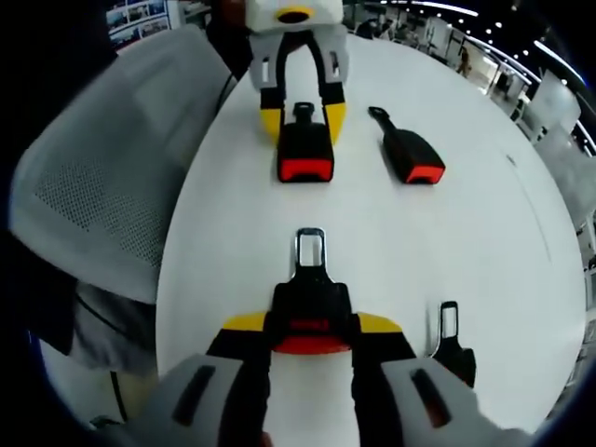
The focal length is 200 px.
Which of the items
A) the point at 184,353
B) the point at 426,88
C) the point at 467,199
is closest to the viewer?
the point at 184,353

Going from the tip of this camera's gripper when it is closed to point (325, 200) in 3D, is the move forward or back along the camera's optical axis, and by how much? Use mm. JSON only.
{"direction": "forward", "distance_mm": 45}

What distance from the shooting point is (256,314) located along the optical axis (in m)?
0.100

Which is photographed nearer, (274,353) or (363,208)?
(274,353)

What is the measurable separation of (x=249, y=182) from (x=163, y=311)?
5.56 inches

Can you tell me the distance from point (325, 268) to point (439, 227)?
0.120m

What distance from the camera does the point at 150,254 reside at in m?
0.147

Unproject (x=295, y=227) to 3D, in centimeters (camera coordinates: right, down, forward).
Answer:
(-0.7, -0.1, 15.8)

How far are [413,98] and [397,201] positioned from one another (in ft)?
1.007

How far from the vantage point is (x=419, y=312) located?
12.5 centimetres

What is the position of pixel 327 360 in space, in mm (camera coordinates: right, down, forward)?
(15, 89, 112)

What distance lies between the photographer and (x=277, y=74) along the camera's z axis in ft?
0.471

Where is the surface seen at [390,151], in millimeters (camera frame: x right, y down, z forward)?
(94, -86, 190)

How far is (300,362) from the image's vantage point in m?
0.112

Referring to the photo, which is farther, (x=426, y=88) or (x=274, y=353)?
(x=426, y=88)

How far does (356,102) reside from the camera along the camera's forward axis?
10.21 inches

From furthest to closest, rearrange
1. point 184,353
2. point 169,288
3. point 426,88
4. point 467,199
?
point 426,88 → point 467,199 → point 169,288 → point 184,353

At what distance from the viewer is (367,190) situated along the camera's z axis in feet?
0.577

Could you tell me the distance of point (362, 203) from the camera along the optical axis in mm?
169

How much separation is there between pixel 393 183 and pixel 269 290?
0.498ft

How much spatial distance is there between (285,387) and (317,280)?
0.266 ft

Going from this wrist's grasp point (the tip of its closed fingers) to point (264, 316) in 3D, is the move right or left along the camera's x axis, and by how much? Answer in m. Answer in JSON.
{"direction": "left", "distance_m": 0.026}

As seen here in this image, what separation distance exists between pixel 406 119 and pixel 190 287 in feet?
1.147

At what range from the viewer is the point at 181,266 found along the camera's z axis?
0.462 feet

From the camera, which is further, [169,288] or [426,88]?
[426,88]

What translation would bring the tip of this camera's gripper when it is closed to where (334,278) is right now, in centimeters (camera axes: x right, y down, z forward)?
(1.8, -2.6, 1.4)

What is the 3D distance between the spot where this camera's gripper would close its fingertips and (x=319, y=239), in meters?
0.059
